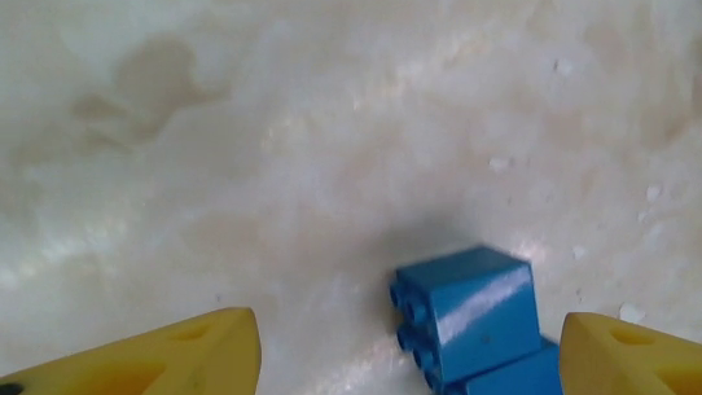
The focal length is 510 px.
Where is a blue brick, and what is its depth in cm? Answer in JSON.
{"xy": [464, 302], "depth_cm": 16.4}
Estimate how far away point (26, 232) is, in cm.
14.9
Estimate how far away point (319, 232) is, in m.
0.179
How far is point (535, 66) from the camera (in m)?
0.210
